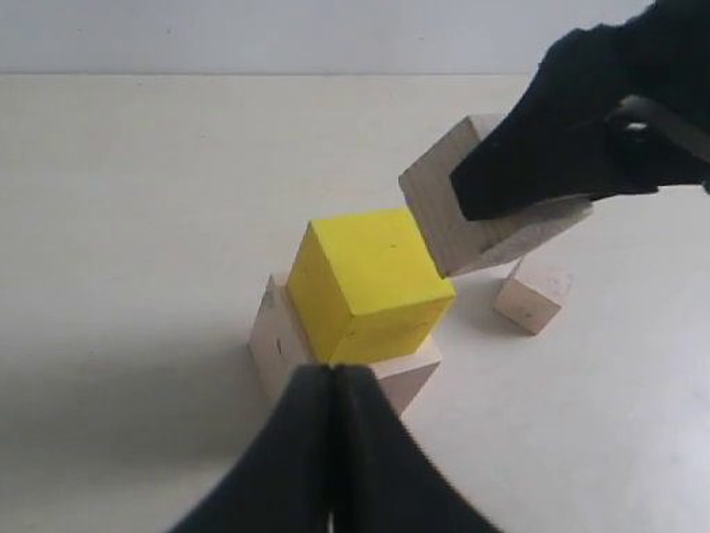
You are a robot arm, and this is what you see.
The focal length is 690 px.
[request] Which of the spot at (167, 276) or the spot at (499, 3) is the shorter distance from the camera?
[reply] The spot at (167, 276).
[request] Compare the spot at (663, 114) with the spot at (589, 23): which one is closer to the camera?
[reply] The spot at (663, 114).
[request] Estimate the distance from the camera to the spot at (619, 333). Answer in inches.
[reply] 22 in.
[request] how far away is the spot at (590, 144) from the camera in this shot
Answer in inches.
[reply] 9 in.
[request] Tell me the distance from the viewpoint to the spot at (153, 446). Answer in inches.
[reply] 16 in.
